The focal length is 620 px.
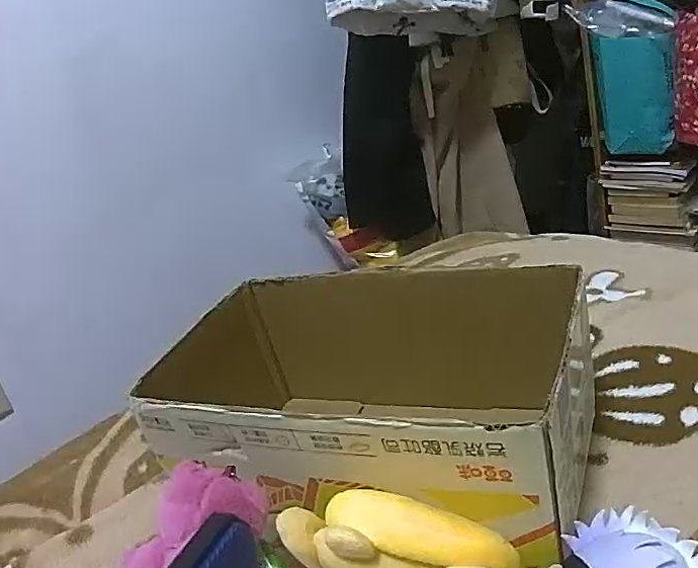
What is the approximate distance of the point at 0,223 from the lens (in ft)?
3.657

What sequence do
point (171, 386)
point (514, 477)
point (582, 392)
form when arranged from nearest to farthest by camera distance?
point (514, 477) → point (582, 392) → point (171, 386)

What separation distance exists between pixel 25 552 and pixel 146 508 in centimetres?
13.2

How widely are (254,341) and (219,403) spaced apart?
0.198ft

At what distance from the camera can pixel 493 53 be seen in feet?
4.123

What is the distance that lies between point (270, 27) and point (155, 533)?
123.2 cm

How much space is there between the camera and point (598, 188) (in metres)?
1.257

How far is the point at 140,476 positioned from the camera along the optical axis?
0.494m

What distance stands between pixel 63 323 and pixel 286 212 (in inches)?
22.98

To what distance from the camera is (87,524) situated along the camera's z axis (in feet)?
1.404

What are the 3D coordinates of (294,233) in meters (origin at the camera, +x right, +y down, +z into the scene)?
(-0.134, -0.122, 1.516)

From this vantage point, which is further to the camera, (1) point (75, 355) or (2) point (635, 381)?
(1) point (75, 355)

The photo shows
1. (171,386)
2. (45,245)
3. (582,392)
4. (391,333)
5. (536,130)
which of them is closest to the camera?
(582,392)

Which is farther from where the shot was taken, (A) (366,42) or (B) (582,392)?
(A) (366,42)

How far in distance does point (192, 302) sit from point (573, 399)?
3.943 feet

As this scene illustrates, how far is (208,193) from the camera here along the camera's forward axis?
1371 millimetres

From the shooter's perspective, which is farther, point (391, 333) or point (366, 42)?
point (366, 42)

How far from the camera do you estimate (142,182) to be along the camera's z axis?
127.9 cm

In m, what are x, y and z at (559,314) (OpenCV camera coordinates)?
(0.127, 0.018, 0.361)

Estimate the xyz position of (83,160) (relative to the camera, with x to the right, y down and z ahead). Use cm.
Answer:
(-56.2, -25.5, 119.8)

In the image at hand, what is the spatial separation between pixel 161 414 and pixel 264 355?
146 millimetres

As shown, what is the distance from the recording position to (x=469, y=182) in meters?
1.343

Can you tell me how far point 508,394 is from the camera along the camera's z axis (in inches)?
16.03
